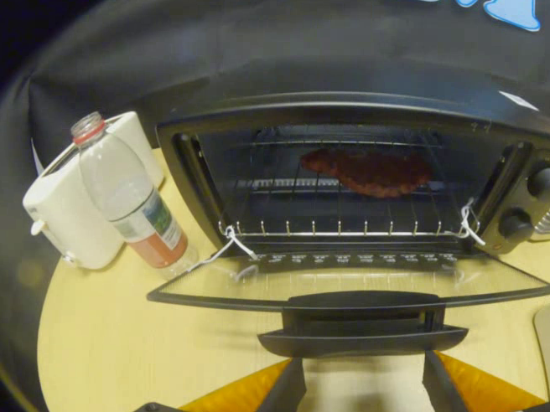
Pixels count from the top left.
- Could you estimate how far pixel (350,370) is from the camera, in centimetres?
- Somewhere near 17.2 centimetres.
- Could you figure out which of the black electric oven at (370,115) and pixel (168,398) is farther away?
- Pixel (168,398) is the farther one.
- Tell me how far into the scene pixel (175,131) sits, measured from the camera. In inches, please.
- 5.5 inches, roughly.
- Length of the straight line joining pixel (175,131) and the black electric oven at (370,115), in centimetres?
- That's roughly 10.2 centimetres.
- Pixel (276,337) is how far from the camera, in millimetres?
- I'd say 119 millimetres.
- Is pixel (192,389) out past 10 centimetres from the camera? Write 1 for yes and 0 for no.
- 1
